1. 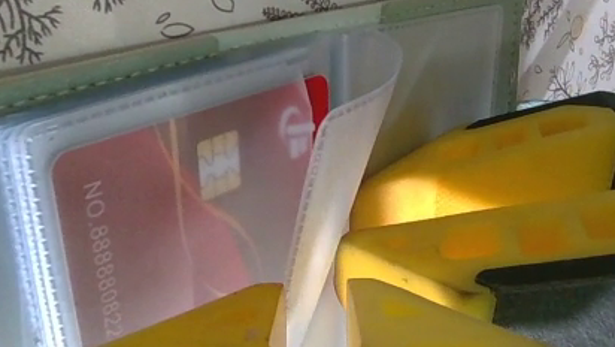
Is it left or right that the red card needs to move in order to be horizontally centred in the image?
right
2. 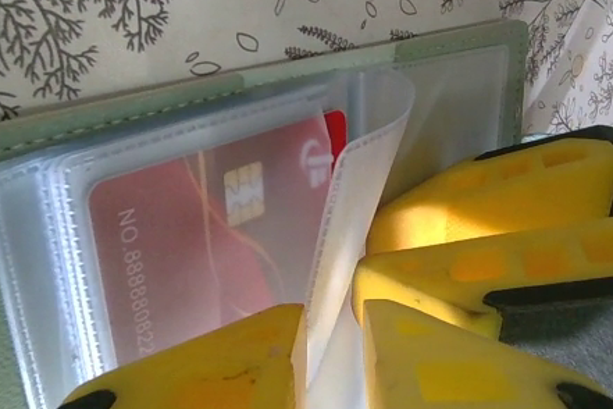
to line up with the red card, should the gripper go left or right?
left
